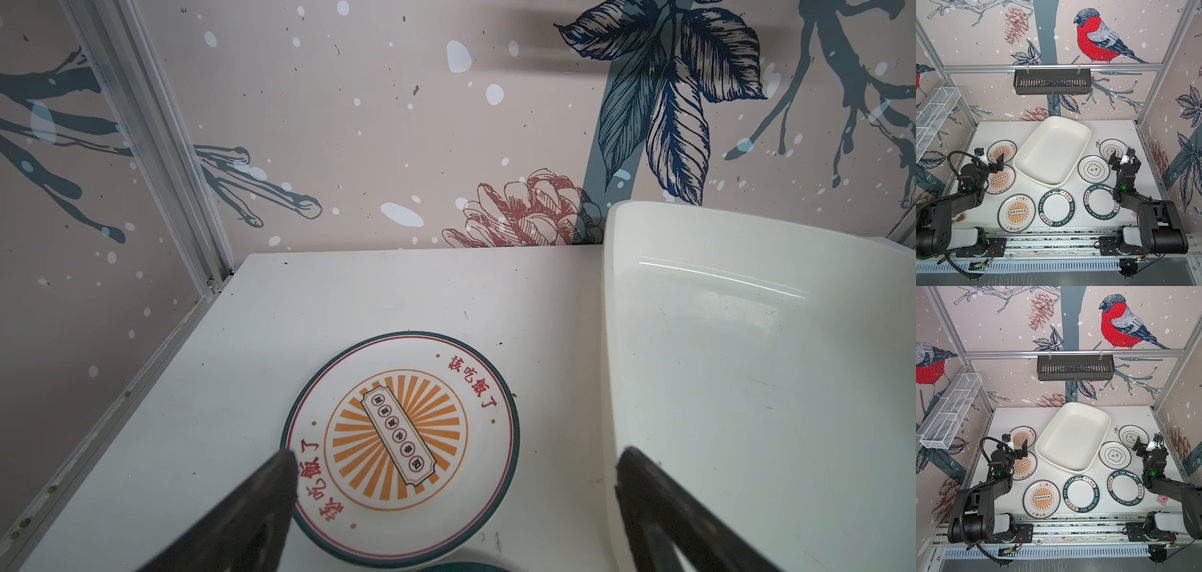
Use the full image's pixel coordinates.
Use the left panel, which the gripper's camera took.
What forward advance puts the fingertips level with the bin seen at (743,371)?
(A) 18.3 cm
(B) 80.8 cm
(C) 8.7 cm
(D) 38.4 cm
(A)

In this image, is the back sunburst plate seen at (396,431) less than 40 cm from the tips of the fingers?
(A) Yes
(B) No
(A)

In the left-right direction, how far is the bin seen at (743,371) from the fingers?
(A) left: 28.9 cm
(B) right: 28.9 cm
(B)

